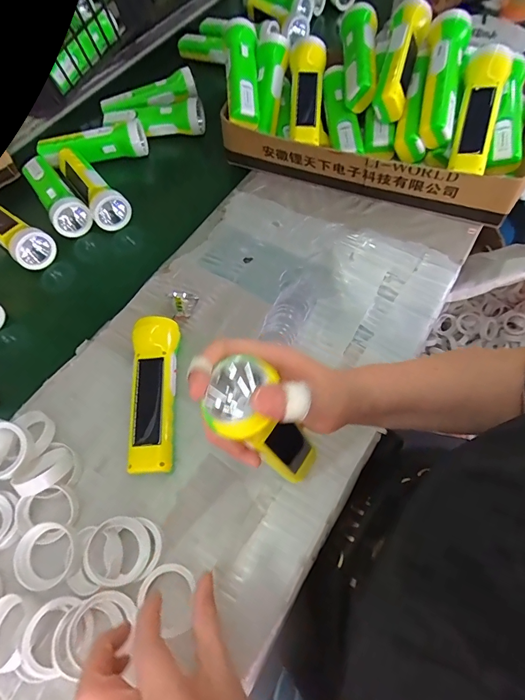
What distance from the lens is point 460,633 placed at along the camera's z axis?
0.650ft

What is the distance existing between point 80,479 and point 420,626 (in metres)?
0.32

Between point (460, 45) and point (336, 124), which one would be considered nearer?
point (460, 45)

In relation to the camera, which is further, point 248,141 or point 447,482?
point 248,141

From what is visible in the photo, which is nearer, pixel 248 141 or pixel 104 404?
pixel 104 404

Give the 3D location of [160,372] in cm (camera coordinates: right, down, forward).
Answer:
(-10.4, 2.3, 40.0)

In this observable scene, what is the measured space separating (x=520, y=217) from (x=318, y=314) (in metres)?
0.90

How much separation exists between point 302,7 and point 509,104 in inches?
14.14

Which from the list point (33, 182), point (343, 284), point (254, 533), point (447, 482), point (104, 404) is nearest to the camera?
point (447, 482)

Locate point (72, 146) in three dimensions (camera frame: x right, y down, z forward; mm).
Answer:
(-262, -280, 535)

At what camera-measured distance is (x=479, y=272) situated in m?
0.67

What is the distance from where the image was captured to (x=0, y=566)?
354mm

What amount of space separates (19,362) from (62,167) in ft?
0.90

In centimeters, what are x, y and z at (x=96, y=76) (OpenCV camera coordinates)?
(-25.9, -42.5, 60.3)

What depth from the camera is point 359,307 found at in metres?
0.46

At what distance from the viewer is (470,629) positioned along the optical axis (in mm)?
195

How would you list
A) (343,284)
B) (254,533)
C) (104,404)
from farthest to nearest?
1. (343,284)
2. (104,404)
3. (254,533)

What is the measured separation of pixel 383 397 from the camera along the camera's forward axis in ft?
1.00

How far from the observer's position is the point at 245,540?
354 mm

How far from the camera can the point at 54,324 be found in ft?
1.75

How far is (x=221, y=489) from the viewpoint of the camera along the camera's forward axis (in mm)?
380

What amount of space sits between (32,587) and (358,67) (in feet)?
2.03

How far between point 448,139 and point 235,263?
281 millimetres
